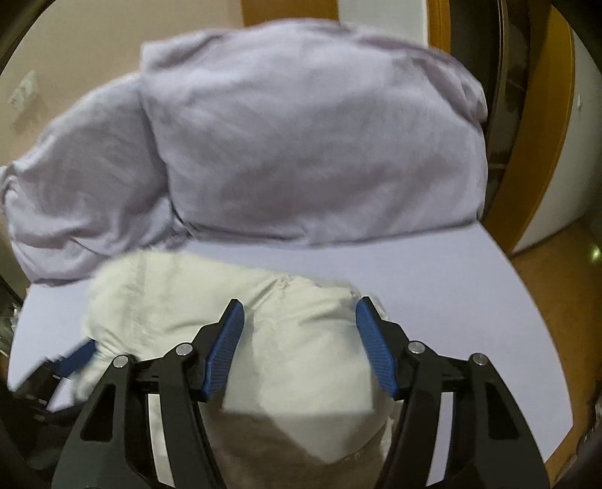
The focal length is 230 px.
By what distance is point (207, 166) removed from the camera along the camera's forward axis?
0.271 meters

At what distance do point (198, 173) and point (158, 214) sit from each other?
13.8 cm

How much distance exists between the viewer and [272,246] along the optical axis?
342 mm

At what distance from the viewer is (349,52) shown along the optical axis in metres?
0.241

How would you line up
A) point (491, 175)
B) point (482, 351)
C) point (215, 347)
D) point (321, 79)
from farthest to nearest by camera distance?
point (491, 175) > point (321, 79) > point (482, 351) > point (215, 347)

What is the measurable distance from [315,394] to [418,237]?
1.010 feet

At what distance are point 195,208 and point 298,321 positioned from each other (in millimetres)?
270

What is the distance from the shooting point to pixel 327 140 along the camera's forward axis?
0.253 meters

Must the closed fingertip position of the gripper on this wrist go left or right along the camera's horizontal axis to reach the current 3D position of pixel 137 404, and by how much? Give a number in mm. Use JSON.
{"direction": "left", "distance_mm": 57}

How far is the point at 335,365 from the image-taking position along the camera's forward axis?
0.093m

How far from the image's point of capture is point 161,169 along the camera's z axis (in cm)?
33.4

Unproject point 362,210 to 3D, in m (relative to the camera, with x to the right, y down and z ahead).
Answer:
(0.084, -0.044, 0.302)

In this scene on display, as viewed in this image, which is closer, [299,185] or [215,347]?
[215,347]

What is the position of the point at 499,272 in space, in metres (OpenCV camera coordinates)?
(0.297, 0.044, 0.250)

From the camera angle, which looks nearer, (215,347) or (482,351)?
(215,347)

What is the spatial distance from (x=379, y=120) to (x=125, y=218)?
1.388ft

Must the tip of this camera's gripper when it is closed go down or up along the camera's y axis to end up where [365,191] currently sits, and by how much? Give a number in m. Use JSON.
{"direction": "up", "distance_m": 0.104}

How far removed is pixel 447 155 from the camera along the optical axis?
0.918 feet

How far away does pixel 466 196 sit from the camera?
30.5 cm

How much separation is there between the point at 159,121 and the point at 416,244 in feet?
1.391

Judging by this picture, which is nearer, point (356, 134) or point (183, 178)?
point (356, 134)

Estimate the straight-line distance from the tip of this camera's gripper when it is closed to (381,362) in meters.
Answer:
0.061

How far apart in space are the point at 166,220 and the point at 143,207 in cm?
5.1

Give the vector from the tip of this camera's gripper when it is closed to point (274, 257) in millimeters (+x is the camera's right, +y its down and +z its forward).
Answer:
(-37, -16, 196)

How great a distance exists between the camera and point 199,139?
0.253 metres

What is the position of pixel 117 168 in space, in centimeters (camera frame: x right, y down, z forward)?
(-30.0, -12.3, 27.9)

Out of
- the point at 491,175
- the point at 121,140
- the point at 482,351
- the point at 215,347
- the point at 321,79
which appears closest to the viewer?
the point at 215,347
